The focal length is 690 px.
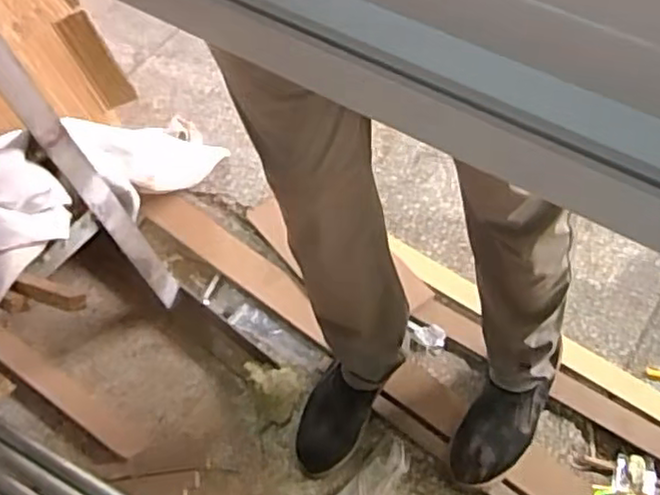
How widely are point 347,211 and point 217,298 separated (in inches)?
22.53

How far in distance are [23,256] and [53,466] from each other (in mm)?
259

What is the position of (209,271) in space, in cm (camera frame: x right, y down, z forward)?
(-21.2, 4.4, 127.2)

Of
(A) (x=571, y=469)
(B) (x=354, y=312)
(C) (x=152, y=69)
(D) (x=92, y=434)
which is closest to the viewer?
(B) (x=354, y=312)

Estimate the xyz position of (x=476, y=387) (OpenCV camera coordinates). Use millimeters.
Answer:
(231, 220, 1067)

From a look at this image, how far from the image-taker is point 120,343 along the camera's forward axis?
120.5cm

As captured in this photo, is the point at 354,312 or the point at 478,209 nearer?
the point at 478,209

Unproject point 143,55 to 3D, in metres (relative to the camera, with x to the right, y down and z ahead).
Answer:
(-0.408, -0.425, 1.606)

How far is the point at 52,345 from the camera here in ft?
4.10

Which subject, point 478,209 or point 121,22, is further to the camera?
point 121,22

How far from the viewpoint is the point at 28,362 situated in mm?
1186

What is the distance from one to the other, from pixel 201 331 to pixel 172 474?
243 mm

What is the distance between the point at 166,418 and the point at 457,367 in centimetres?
46.9

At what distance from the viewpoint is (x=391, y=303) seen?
88.3 cm

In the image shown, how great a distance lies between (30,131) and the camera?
87.2 cm

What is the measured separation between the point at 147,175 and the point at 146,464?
0.46 meters

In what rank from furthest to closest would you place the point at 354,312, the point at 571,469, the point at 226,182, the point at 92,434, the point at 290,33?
the point at 226,182, the point at 92,434, the point at 571,469, the point at 354,312, the point at 290,33

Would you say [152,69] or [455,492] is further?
[152,69]

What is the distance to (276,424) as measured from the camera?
1088mm

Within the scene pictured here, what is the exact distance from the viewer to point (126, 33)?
1.62 metres

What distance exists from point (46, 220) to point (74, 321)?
1.242 feet

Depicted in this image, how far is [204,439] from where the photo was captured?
1094mm

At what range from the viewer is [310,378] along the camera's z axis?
111.5 cm
